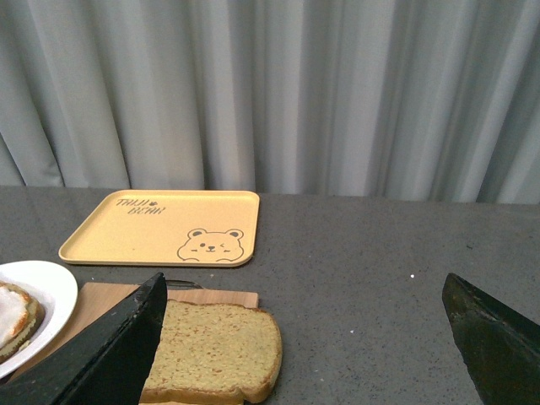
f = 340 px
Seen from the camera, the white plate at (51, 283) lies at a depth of 0.450m.
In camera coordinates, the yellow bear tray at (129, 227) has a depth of 0.606m.
